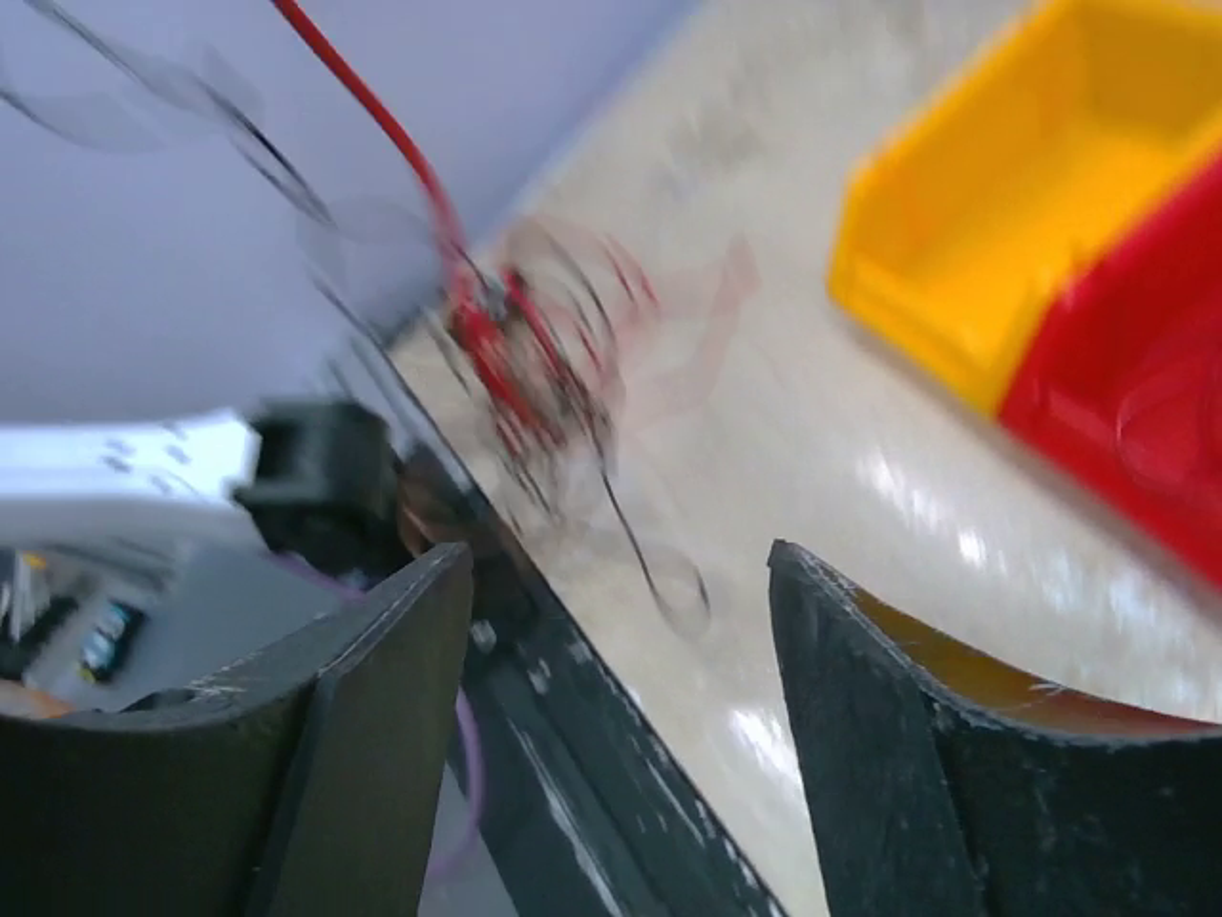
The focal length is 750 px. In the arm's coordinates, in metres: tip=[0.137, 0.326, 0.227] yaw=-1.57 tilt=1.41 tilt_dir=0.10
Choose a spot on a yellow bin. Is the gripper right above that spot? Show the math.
Yellow bin: at (1075, 125)
Going straight down, the gripper lands at: (908, 732)
Offset right in the image: about 0.140 m
Offset up in the image: about 0.292 m
Image right, in the arm's axes = (cos(yaw), sin(yaw)) = (cos(-1.57), sin(-1.57)) = (0.001, -1.000)
Image up, in the arm's axes = (-sin(yaw), cos(yaw)) = (1.000, 0.001)
Move = offset right * image right + offset up * image up = 0.140 * (0.001, -1.000) + 0.292 * (1.000, 0.001) = (0.292, -0.140) m
New position = tip + move = (0.137, 0.326) + (0.292, -0.140) = (0.429, 0.186) m
Length of the move = sqrt(0.292^2 + (-0.140)^2) = 0.324 m
Lined up (within 0.02 m)? 0.324 >= 0.02, so no
